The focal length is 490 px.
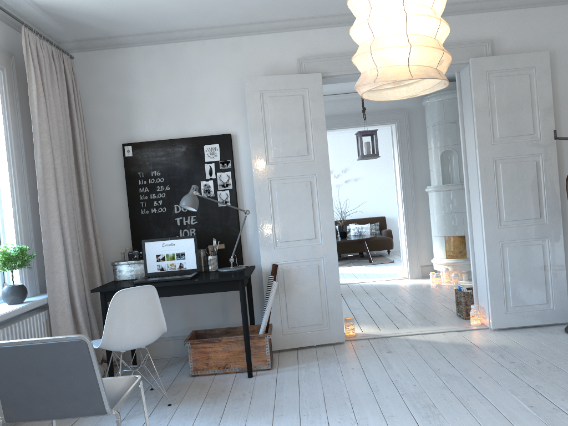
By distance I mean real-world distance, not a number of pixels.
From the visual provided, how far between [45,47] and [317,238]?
260cm

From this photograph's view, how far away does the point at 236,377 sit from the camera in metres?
3.67

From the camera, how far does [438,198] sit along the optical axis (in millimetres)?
6836

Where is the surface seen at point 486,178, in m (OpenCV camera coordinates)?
(1.73, -0.37, 4.21)

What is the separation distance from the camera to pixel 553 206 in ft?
13.8

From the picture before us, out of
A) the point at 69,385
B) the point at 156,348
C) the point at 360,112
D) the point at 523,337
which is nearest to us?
the point at 69,385

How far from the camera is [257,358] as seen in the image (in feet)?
12.3

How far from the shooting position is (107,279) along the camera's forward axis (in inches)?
172

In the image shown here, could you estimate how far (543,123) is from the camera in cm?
419

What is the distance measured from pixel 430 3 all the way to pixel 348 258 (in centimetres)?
856

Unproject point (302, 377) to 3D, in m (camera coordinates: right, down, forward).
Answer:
(0.13, 1.12, 3.53)

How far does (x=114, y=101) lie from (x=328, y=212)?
2109 millimetres

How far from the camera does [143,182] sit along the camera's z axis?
428cm

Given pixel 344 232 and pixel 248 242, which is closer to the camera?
pixel 248 242

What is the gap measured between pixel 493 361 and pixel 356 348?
1.09 metres

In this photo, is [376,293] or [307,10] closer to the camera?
[307,10]

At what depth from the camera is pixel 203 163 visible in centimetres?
427

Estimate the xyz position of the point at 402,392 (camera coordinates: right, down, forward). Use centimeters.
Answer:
(75, 107, 309)

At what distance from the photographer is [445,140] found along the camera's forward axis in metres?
6.75

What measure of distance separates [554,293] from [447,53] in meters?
3.38

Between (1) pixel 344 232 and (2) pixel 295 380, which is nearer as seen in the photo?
(2) pixel 295 380

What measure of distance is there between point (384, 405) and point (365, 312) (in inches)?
99.6

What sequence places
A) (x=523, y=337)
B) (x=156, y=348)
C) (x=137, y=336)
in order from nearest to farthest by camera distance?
(x=137, y=336) → (x=523, y=337) → (x=156, y=348)
